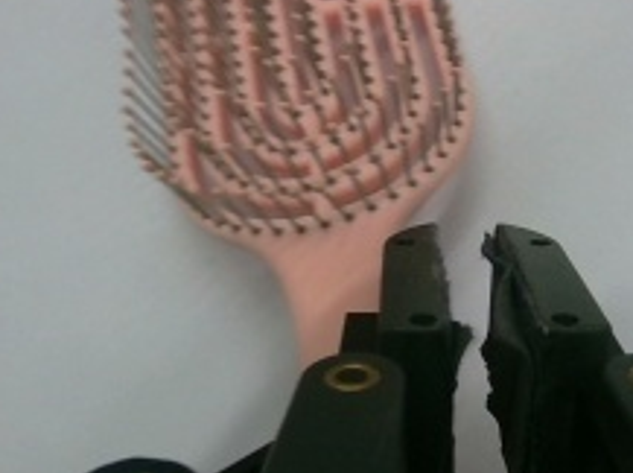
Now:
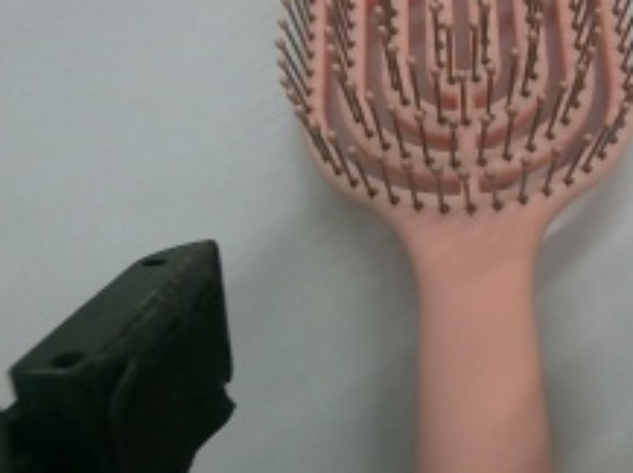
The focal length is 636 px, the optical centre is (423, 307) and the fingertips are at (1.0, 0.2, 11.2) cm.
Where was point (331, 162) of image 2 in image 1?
[199, 210]
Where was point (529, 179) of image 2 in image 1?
[377, 188]
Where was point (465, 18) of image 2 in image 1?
[300, 58]
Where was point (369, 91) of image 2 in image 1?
[225, 141]
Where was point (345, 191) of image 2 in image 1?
[215, 232]
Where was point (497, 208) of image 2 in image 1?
[349, 220]
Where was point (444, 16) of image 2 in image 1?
[282, 58]
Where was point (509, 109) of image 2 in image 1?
[351, 129]
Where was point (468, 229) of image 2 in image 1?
[324, 244]
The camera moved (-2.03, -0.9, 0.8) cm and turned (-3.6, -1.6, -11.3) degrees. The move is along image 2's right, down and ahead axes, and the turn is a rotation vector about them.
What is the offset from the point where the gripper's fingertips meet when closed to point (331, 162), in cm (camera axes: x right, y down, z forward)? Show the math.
Match in image 1: (199, 210)
Lens distortion: small
Corrected for the turn = (199, 210) rotated by (3.6, 1.6, 11.3) degrees = (243, 129)
Parallax in x = 243 - 331 = -88 px
Pixels from centre = 243 - 423 = -180 px
Depth = (focal length · move right - pixels from centre · move ahead) / parallax = (636 · (-2.03) - (-180) · 0.8) / (-88) = (-1291.08 - (-144)) / (-88) = -1147.08 / (-88) = 13.0 cm
Right of the camera = (x - centre x) · depth / focal length = (331 - 423) · 13.0 / 636 = -1.9 cm
Down from the camera = (y - centre y) · depth / focal length = (162 - 307) · 13.0 / 636 = -3.0 cm
From the fingertips = (right, down, depth) - fingertips = (-1.9, -3.0, 13.0) - (1.0, 0.2, 11.2) = (-2.9, -3.2, 1.8) cm
If I closed now, would that point be between the fingertips? no
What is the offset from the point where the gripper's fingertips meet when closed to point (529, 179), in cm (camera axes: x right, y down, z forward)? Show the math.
Match in image 1: (377, 188)
Lens distortion: small
Corrected for the turn = (377, 188) rotated by (3.6, 1.6, 11.3) degrees = (423, 141)
Parallax in x = 423 - 529 = -106 px
Pixels from centre = 423 - 423 = 0 px
Depth = (focal length · move right - pixels from centre · move ahead) / parallax = (636 · (-2.03) - 0 · 0.8) / (-106) = (-1291.08 - 0) / (-106) = -1291.08 / (-106) = 12.2 cm
Right of the camera = (x - centre x) · depth / focal length = (529 - 423) · 12.2 / 636 = 2.0 cm
Down from the camera = (y - centre y) · depth / focal length = (179 - 307) · 12.2 / 636 = -2.5 cm
From the fingertips = (right, down, depth) - fingertips = (2.0, -2.5, 12.2) - (1.0, 0.2, 11.2) = (1.0, -2.7, 1.0) cm
If I closed now, would that point be between the fingertips? no
